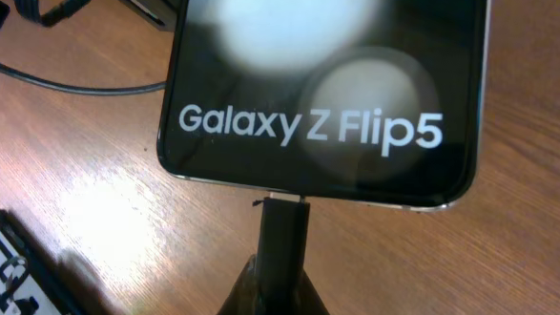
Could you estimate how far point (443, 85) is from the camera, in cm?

6.1 cm.

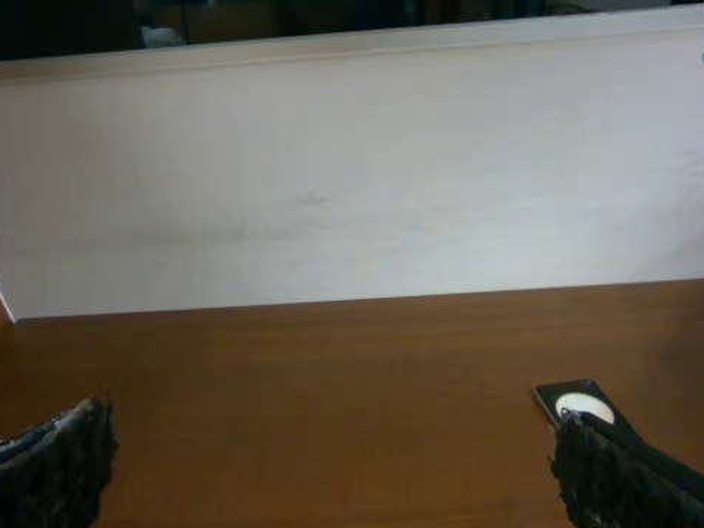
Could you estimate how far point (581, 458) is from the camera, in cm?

9.1 cm.

